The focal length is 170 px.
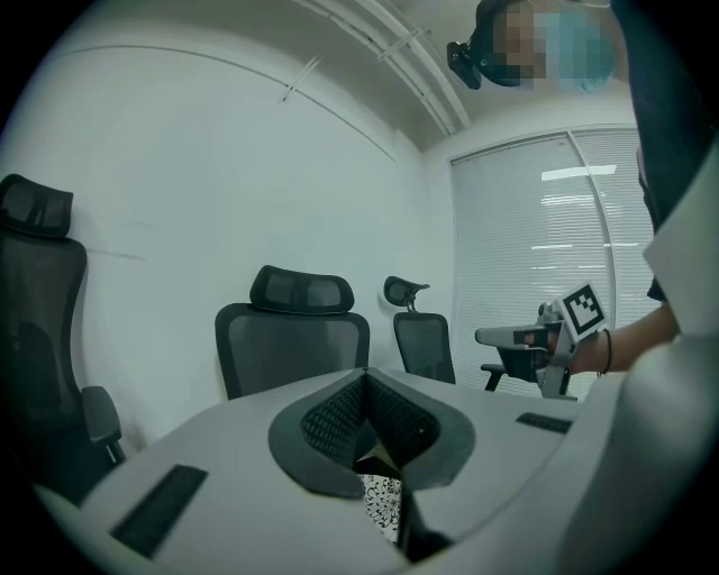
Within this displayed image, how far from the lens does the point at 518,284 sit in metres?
0.849

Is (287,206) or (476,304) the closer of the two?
(287,206)

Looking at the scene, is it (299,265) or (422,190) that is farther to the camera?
(422,190)

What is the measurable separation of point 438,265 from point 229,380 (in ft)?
4.478

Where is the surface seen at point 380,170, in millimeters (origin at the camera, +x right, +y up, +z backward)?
(134, 792, -1014)

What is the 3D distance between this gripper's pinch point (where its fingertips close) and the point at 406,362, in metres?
0.671

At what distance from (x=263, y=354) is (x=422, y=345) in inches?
28.12

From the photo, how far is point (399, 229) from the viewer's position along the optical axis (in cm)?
112.4

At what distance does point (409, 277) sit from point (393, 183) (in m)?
0.697

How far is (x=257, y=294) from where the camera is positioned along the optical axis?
0.453 m

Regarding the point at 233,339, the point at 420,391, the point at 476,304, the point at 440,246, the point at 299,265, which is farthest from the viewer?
the point at 440,246

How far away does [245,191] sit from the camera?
519mm

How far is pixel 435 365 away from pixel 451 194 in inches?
50.77

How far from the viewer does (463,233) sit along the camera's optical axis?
1139 millimetres

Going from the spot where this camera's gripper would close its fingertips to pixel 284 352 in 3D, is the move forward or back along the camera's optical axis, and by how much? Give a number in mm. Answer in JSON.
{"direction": "forward", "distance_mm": 353}

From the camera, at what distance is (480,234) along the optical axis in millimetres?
1050

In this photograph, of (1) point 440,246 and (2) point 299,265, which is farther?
(1) point 440,246

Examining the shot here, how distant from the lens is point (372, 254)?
3.130ft

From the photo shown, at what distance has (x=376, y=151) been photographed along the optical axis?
0.995 metres

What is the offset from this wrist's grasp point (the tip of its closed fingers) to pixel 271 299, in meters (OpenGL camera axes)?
(-0.284, 0.014, -0.380)

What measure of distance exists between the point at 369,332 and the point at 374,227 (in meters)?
0.620

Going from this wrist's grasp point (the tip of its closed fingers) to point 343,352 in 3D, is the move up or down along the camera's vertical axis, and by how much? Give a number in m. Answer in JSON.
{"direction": "down", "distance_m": 0.177}

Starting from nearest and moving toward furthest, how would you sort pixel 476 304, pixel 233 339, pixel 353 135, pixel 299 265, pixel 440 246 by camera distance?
pixel 233 339
pixel 299 265
pixel 353 135
pixel 476 304
pixel 440 246

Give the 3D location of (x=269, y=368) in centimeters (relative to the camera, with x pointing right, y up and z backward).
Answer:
(-25.7, -23.2, -41.7)

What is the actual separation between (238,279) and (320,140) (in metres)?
0.799

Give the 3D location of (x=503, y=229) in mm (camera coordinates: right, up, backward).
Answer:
(986, 394, -931)

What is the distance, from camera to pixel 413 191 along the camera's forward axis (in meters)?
1.273
